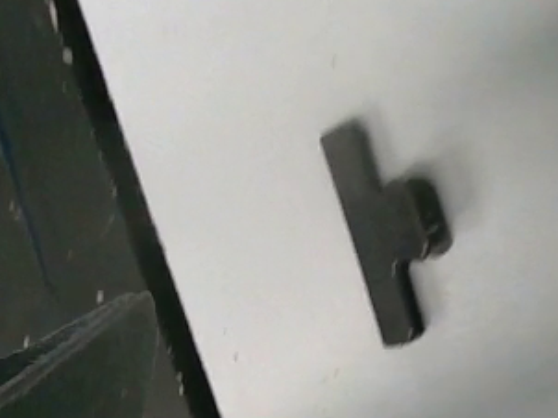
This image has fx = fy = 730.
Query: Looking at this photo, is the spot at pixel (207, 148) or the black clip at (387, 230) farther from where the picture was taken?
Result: The spot at pixel (207, 148).
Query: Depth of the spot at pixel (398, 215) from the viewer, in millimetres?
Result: Approx. 305 millimetres.
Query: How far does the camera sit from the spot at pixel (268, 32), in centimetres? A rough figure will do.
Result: Approx. 35 centimetres.
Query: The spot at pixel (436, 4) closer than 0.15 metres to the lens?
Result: No.
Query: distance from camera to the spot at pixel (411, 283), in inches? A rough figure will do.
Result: Approx. 12 inches.
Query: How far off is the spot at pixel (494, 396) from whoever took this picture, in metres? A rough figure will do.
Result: Approx. 0.30 metres.
